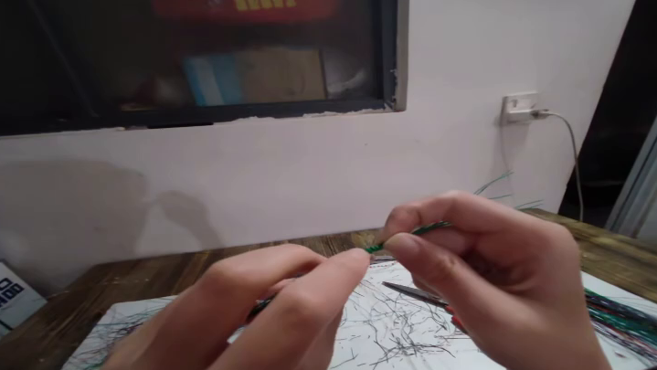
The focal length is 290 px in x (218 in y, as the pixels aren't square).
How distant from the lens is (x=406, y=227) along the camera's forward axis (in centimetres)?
10.9

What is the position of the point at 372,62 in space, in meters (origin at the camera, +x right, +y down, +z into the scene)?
(0.100, -0.348, 0.719)

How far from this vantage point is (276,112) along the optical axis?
2.264 feet

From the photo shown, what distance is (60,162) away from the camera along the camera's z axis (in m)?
0.659

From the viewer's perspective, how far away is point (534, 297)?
0.286ft

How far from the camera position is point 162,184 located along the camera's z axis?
667mm

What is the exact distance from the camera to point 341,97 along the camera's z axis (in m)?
0.718

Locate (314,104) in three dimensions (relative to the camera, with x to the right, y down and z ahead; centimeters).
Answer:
(-2.8, -23.0, 71.0)

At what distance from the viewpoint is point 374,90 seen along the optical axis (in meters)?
0.729

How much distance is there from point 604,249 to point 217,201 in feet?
2.800

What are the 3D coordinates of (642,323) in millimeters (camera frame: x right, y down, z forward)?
(405, 232, 305)

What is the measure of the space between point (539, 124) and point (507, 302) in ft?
2.784

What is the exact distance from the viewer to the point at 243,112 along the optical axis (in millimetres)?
690

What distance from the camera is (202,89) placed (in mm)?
685

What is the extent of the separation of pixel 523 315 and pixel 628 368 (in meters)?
0.384

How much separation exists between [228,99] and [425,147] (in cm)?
46.8
